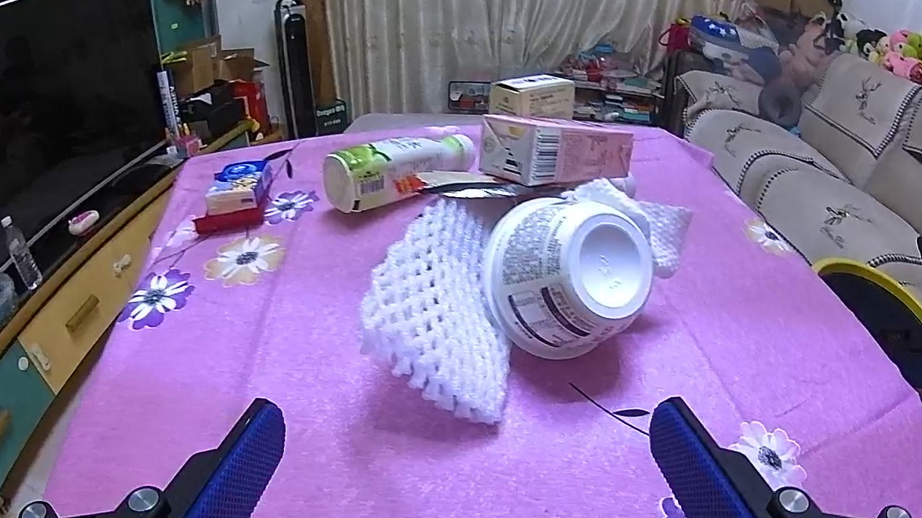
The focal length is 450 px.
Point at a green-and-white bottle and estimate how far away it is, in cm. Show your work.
Location: (392, 166)
Edge pixels: (391, 138), (405, 197)
Span in pixels = sqrt((405 - 391)^2 + (197 - 138)^2) = 61 px
True span ≈ 5.4 cm
Distance = focal length * true span / span in pixels = 450 * 5.4 / 61 = 39.8 cm
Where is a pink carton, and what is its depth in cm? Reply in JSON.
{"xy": [556, 148], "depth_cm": 26.6}
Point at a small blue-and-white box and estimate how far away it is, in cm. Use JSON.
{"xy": [239, 185], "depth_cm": 37.9}
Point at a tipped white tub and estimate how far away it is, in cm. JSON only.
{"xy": [566, 283], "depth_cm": 19.8}
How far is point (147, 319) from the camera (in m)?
0.27
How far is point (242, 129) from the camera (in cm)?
189.9
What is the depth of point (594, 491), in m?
0.18
